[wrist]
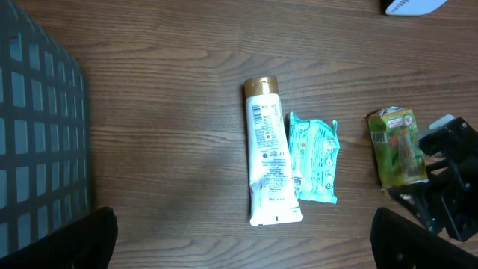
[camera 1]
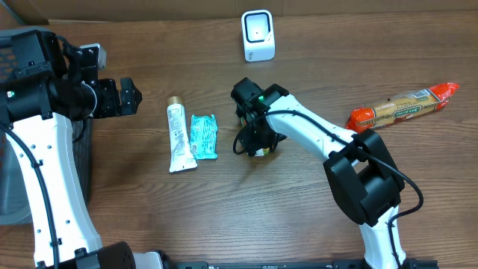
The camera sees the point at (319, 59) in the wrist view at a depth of 389 mm.
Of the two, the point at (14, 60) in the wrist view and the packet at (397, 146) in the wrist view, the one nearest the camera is the point at (14, 60) in the wrist view.
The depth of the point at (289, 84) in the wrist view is 381 mm.
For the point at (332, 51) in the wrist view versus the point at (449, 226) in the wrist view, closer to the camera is the point at (449, 226) in the wrist view.
